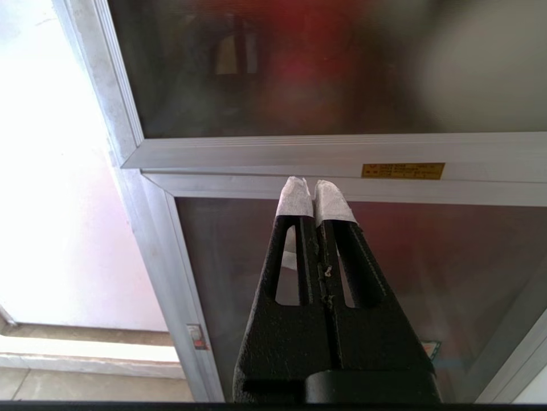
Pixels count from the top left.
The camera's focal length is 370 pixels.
Question: Work out how far the yellow label located at (402, 169) is from the camera's viewpoint. (Unit: cm) Number only.
Answer: 38.9

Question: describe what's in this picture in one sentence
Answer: a black gripper with white-wrapped tips points at a silver metal frame with dark glossy panels, with a bright opening and tiled floor off to the left.

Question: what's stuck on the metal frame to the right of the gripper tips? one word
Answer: label

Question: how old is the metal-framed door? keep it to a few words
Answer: can't tell from the photo

